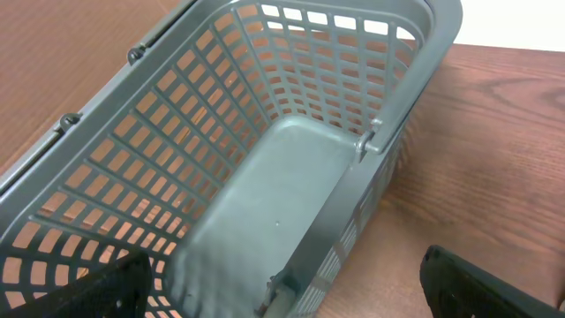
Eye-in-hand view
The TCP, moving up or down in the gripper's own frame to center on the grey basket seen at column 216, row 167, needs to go 14 cm down.
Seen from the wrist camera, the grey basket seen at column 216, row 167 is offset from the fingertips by 11 cm left.
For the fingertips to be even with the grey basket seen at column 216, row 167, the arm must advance 34 cm.
